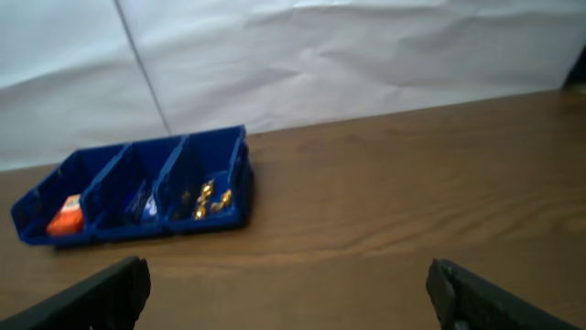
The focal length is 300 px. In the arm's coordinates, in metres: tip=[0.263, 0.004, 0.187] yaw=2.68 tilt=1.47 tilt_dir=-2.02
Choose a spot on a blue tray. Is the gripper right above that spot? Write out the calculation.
Blue tray: pixel (174, 163)
Spot straight below the gripper: below the image
Offset right in the image ≈ -0.185 m
Offset up in the image ≈ 0.272 m
Image right, in the arm's axes = (cos(yaw), sin(yaw)) = (cos(2.68), sin(2.68)) = (-0.895, 0.445)
Image up, in the arm's axes = (-sin(yaw), cos(yaw)) = (-0.445, -0.895)
Move = offset right × image right + offset up × image up = -0.185 × (-0.895, 0.445) + 0.272 × (-0.445, -0.895) = (0.045, -0.326) m
Goal = tip + move = (0.263, 0.004) + (0.045, -0.326) = (0.308, -0.322) m
Distance to move = √(0.045² + (-0.326)²) = 0.329 m
Lined up (within 0.02 m)? 0.329 ≥ 0.02, so no
